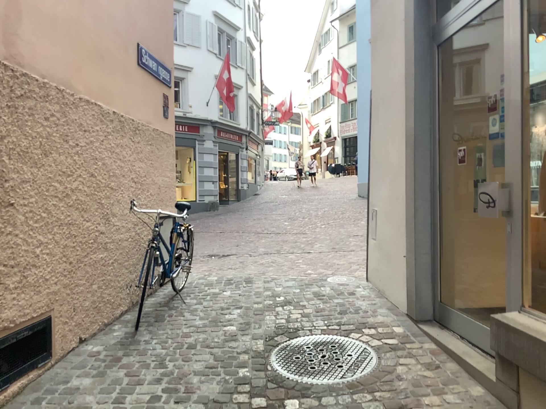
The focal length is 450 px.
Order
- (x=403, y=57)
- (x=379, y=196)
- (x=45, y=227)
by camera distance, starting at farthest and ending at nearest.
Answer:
(x=379, y=196), (x=403, y=57), (x=45, y=227)

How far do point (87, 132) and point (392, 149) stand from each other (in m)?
2.52

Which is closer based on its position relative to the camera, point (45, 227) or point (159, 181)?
point (45, 227)

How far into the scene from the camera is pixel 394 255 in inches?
154

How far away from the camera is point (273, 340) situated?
3326mm

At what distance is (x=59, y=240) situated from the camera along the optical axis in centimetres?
302

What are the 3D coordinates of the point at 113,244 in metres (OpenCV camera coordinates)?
(-1.30, 0.34, 3.79)

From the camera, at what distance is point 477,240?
3.62 metres

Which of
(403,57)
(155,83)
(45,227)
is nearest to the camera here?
(45,227)

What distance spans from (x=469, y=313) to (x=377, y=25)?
2.85 metres

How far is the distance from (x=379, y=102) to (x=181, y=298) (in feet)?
8.91

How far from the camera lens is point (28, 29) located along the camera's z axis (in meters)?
2.70

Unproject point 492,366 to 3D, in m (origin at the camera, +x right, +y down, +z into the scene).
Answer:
(1.27, 0.91, 2.56)

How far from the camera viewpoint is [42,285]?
283cm

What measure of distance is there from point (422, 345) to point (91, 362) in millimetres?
2208

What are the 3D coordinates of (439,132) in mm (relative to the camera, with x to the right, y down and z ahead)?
(1335, -568, 3533)

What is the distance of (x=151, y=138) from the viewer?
4688 millimetres

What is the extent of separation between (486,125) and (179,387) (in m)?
2.95

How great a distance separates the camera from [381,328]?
3.44 metres

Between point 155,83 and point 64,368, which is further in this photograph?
point 155,83

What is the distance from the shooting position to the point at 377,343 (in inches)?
125

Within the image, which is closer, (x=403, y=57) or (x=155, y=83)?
(x=403, y=57)

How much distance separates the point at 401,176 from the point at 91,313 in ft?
8.80
